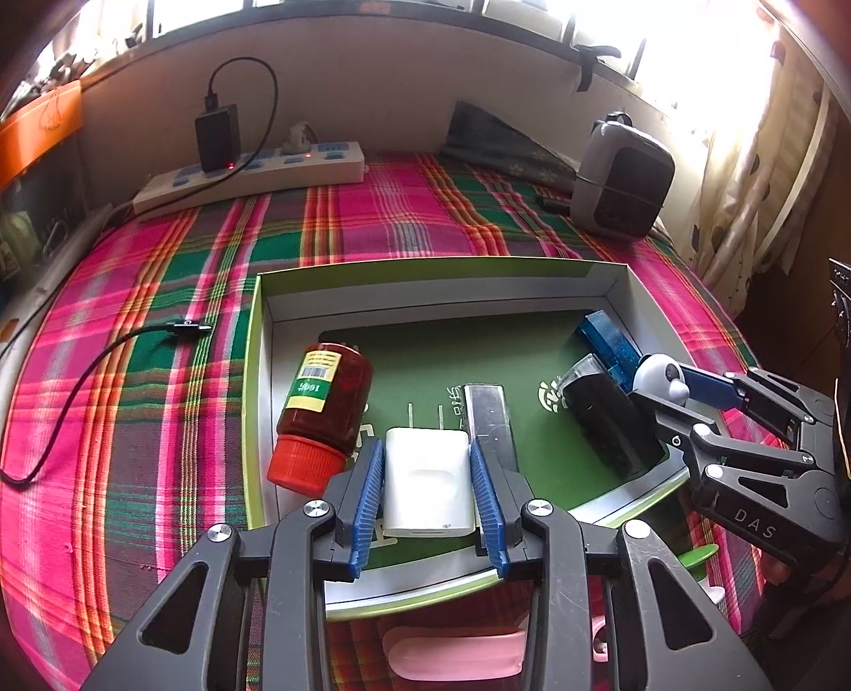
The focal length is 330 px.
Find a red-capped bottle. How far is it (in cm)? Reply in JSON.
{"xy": [326, 402], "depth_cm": 11.1}
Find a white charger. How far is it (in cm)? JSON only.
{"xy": [426, 464], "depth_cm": 11.4}
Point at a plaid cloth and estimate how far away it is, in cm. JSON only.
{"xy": [175, 452], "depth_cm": 11.6}
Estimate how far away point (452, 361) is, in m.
0.169
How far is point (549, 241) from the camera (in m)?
0.275
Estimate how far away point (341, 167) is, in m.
0.270
